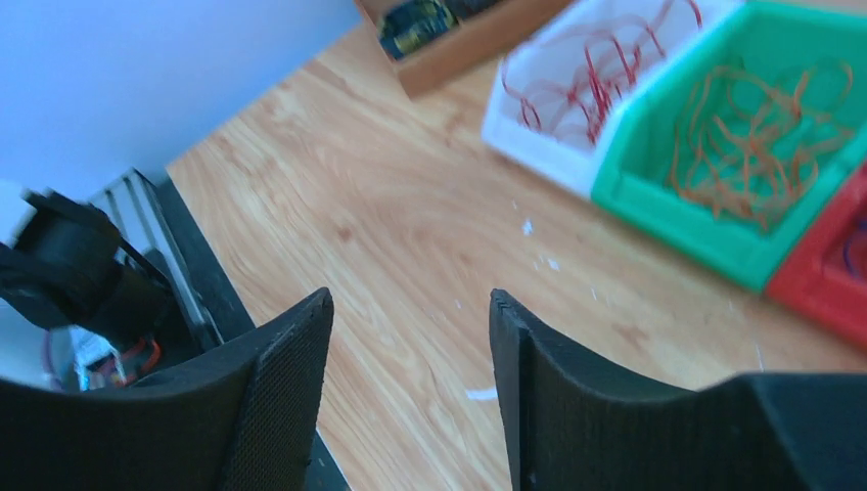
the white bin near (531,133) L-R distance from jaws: Right: 88 millimetres
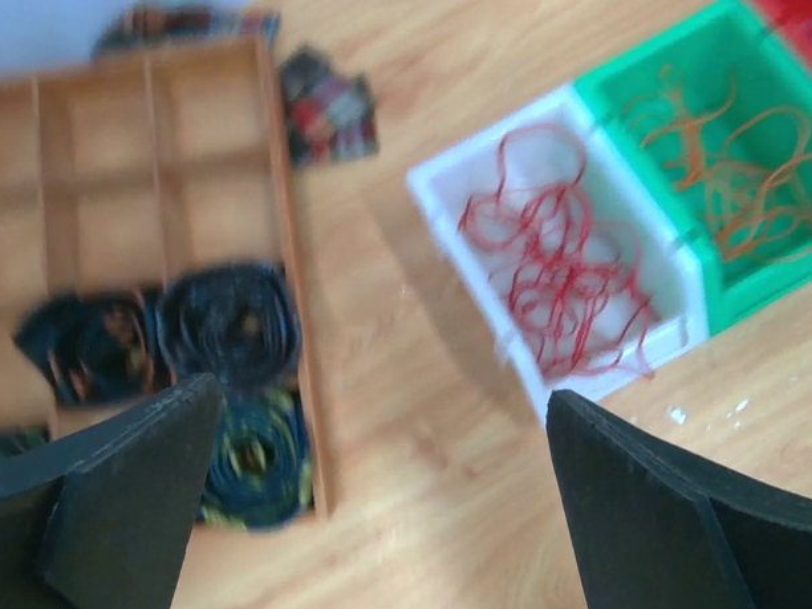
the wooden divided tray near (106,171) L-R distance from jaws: Left: 204 millimetres
